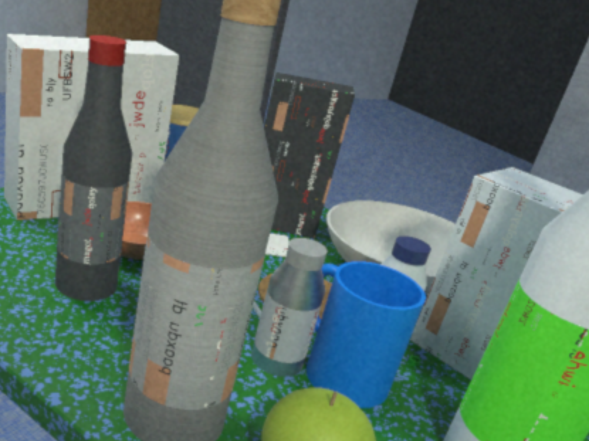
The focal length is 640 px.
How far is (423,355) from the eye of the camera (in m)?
0.620

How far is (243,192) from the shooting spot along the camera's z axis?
358 mm

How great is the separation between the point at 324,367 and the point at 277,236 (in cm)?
28.0

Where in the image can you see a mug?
(364, 331)

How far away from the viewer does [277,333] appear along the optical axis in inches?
20.44

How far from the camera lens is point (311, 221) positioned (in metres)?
0.788

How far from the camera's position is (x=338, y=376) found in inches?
20.31

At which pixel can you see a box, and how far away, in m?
[304,146], 0.750 m

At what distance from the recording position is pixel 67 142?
0.515 meters

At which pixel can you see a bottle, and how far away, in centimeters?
(95,180), 51.4 centimeters

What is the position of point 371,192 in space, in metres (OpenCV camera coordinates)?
(0.317, -0.120, 2.834)

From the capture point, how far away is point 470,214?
1.894 ft

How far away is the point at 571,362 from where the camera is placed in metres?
0.418

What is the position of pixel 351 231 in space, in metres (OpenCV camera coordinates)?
(0.066, 0.014, 0.793)

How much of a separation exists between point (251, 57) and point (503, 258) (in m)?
0.316

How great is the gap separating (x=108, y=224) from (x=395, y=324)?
0.251 m

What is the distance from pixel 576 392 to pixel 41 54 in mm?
532
